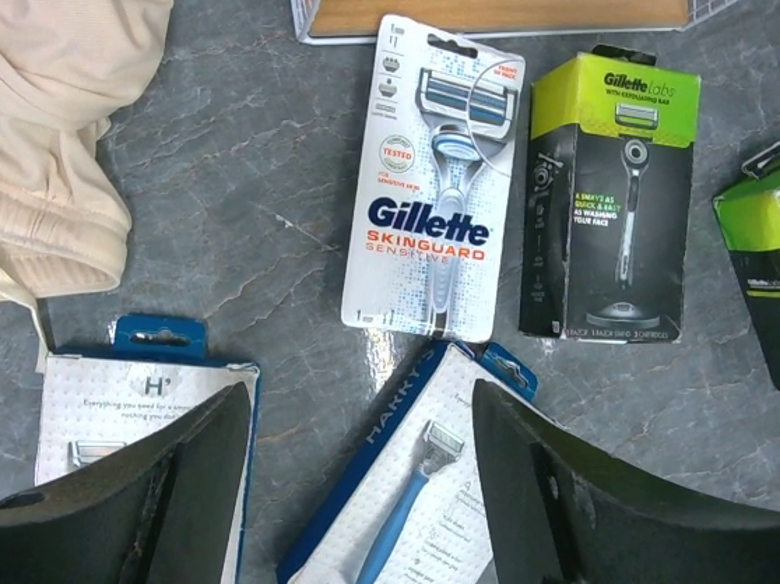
Where would you grab the black-and-green razor box at x=759, y=213, its left or right side, to pull it in toward the middle of the image? -> left
Pulling the black-and-green razor box at x=759, y=213 toward the side edge of the photo it's closest to: right or left? -> right
If the Gillette SkinGuard card at x=443, y=111 is the target, is a leftward correction in the camera view the wrong move? -> yes
